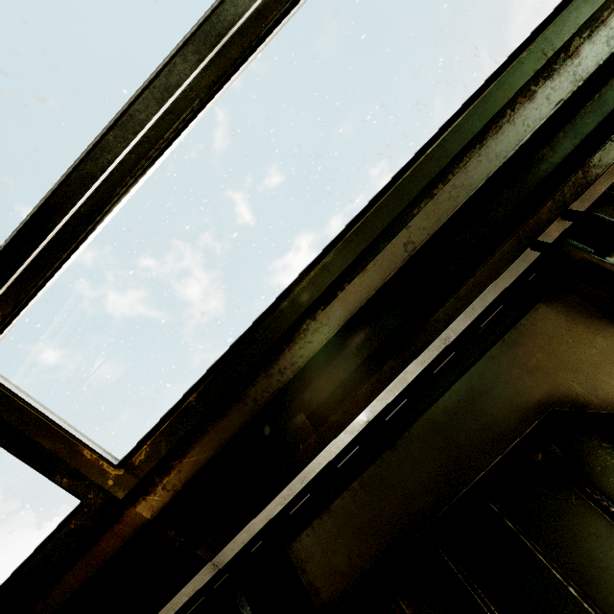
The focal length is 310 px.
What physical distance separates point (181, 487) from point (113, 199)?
105 centimetres

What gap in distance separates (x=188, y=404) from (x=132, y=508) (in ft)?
1.54

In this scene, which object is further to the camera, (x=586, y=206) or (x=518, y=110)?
(x=586, y=206)

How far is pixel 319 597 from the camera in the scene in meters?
1.06

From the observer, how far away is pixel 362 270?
108 centimetres

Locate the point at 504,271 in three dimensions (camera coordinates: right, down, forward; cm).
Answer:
(72, -13, 112)

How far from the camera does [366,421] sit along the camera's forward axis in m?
1.17

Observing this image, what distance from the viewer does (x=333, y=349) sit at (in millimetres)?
1117

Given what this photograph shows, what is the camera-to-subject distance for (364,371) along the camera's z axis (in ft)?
3.75

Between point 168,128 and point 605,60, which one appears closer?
point 168,128

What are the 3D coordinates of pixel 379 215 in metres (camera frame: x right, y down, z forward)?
(0.25, -0.31, 1.05)

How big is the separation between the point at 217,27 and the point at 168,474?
1482 mm

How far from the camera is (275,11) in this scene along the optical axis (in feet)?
3.05

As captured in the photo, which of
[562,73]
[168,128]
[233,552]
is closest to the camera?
[168,128]

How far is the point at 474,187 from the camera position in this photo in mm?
1066

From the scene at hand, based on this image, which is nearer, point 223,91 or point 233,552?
point 223,91

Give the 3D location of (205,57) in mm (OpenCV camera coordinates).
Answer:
(-305, -753, 925)

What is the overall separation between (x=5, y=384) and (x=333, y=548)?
4.17ft

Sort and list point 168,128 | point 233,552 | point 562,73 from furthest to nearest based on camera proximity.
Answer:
1. point 233,552
2. point 562,73
3. point 168,128

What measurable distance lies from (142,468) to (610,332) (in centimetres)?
166

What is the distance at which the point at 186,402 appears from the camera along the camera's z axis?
110 cm

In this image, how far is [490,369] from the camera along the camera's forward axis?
42.8 inches

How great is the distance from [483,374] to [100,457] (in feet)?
4.61
